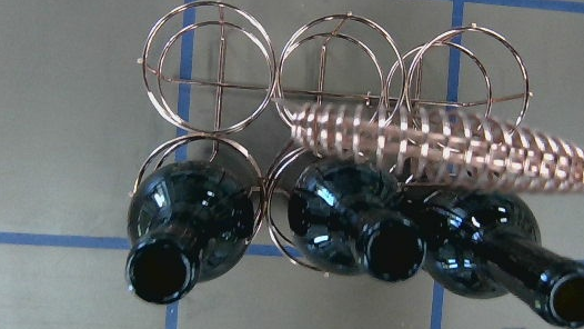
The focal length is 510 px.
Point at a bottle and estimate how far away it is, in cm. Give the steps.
Position in the image: (179, 195)
Endpoints: (128, 232), (252, 232)
Size in the image = 252 - 128 = 124 px
Actual size ≈ 7.0 cm
Depth = focal length * actual size / size in the image = 510 * 7.0 / 124 = 28.8 cm
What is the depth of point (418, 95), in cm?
45.8
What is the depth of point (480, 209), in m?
0.295
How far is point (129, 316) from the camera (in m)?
0.446
